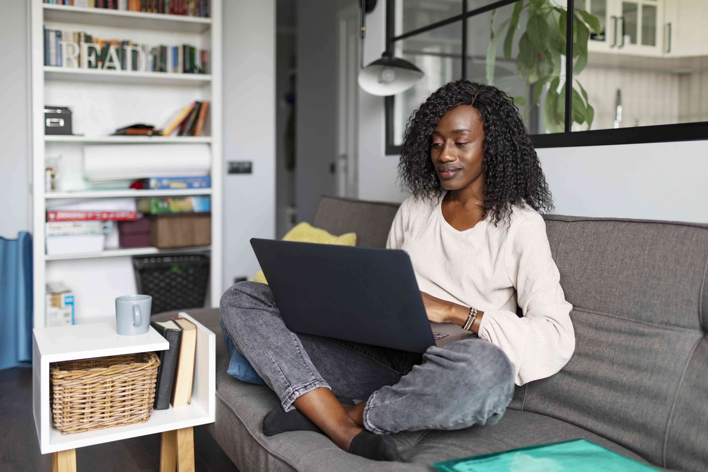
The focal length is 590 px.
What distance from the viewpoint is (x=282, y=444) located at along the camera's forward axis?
4.08 feet

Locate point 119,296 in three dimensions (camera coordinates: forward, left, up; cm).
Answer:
(161, 64, -17)

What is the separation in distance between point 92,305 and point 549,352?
262 cm

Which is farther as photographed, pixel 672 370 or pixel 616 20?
pixel 616 20

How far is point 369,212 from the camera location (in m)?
2.28

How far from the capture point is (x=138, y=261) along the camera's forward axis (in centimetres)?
310

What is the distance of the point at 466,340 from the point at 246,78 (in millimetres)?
2648

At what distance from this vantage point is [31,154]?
2943mm

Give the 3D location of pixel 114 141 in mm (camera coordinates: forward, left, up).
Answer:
(2932, 1184, 468)

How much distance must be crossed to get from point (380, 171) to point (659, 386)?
1.80m

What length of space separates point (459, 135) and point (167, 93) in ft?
7.08

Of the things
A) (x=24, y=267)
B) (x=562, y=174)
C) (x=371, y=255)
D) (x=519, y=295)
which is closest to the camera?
(x=371, y=255)

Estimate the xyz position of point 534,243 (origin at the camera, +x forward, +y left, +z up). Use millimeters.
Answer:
(1428, -434, -18)

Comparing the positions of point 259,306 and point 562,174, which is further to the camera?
point 562,174

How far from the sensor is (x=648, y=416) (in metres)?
1.19

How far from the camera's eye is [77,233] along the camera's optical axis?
289cm

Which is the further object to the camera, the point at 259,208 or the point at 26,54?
the point at 259,208

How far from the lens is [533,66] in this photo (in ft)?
7.06

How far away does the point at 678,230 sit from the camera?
4.20ft

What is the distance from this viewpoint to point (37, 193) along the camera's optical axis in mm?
2730

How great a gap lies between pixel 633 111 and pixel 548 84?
0.31 m

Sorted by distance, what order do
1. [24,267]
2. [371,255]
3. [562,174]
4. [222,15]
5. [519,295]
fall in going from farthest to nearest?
[222,15] → [24,267] → [562,174] → [519,295] → [371,255]

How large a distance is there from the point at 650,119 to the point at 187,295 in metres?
2.35
